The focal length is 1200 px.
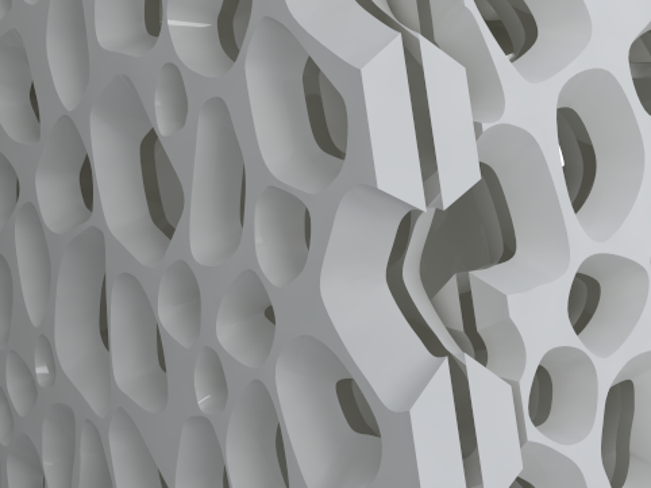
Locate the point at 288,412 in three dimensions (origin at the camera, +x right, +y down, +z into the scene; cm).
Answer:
(-4, 17, 122)

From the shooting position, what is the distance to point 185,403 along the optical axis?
1394 mm

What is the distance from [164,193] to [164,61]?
0.25 m

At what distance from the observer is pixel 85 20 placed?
1509mm

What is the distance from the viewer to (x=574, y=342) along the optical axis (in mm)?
1152

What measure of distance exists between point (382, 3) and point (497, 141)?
0.18 meters

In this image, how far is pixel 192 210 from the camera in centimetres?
133

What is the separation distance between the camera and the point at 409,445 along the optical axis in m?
1.04

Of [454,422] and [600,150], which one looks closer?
[454,422]

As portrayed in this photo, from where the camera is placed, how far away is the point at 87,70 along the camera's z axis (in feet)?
5.32

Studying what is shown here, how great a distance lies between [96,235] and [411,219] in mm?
541

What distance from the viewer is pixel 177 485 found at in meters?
1.44

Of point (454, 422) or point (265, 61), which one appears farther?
point (265, 61)

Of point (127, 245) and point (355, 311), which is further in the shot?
point (127, 245)

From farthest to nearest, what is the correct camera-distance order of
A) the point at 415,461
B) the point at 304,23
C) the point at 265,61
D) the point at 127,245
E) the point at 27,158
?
the point at 27,158 > the point at 127,245 > the point at 265,61 > the point at 304,23 > the point at 415,461

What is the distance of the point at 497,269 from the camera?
3.82 ft

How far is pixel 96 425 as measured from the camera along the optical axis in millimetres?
1617

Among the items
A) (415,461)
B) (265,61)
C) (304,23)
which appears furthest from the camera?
(265,61)

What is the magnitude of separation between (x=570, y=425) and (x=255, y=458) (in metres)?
0.36

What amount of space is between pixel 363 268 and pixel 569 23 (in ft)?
1.12

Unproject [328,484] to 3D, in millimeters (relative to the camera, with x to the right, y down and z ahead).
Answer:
(4, 236, 1181)

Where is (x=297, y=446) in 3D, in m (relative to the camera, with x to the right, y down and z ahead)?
(-0.03, 0.20, 1.21)

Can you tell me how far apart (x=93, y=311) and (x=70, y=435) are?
0.71 feet
